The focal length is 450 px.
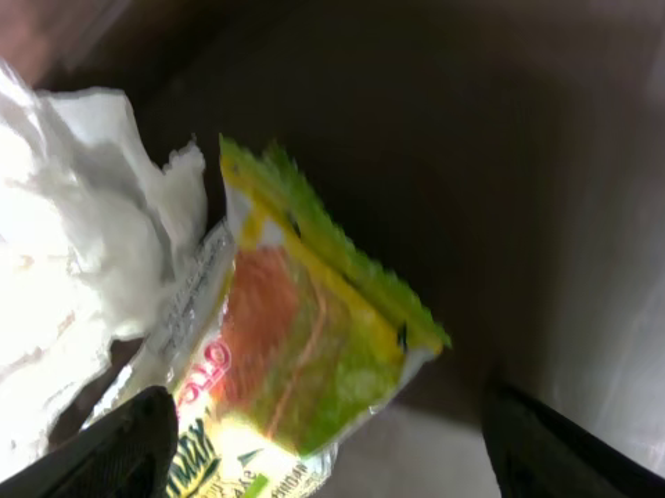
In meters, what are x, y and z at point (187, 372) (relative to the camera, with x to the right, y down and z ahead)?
(-0.032, 0.027, 0.098)

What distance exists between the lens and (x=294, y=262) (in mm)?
85

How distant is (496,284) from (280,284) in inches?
1.74

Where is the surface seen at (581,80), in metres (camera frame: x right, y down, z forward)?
(0.045, -0.030, 0.081)

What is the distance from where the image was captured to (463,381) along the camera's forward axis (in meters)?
0.099

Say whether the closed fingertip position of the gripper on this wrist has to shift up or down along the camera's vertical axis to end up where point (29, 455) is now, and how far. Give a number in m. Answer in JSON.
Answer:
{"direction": "down", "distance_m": 0.024}

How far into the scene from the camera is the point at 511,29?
82 mm

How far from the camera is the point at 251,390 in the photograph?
0.093 m

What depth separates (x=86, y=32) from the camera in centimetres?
10.9

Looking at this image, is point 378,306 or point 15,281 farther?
point 15,281

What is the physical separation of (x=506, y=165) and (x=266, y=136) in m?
0.051

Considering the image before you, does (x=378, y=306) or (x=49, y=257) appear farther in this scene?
(x=49, y=257)

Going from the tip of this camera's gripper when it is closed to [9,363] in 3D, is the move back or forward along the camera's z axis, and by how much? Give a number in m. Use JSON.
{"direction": "forward", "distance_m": 0.019}

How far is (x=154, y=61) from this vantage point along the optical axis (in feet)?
0.348

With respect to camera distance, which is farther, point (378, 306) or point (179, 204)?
point (179, 204)

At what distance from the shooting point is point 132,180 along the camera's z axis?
0.102 metres

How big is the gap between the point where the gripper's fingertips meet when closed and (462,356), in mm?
33

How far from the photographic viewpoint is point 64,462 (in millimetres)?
61

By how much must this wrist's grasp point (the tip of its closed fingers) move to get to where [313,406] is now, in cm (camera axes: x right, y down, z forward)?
(-0.1, -0.3, -0.6)

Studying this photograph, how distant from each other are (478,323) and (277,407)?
46mm

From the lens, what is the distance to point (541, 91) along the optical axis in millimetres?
83

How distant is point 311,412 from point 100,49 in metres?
0.100

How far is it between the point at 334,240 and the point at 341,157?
2.1cm

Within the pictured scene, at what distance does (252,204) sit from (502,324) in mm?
57

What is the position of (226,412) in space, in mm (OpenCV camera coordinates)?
(-23, 35, 96)
